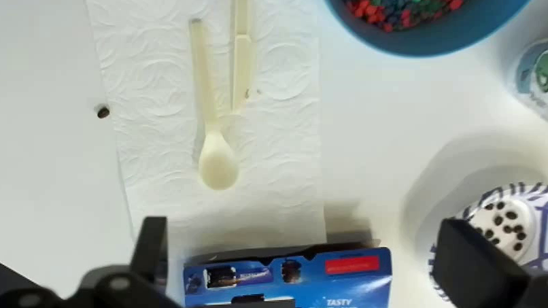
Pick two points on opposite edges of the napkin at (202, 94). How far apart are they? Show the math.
Actual span ≈ 17.8 cm
Edge pixels: (111, 110), (317, 76)
Span in pixels = √((317 − 111)² + (110 − 76)²) = 209 px
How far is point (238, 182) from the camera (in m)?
0.462
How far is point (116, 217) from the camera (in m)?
0.469
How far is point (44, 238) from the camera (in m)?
0.472
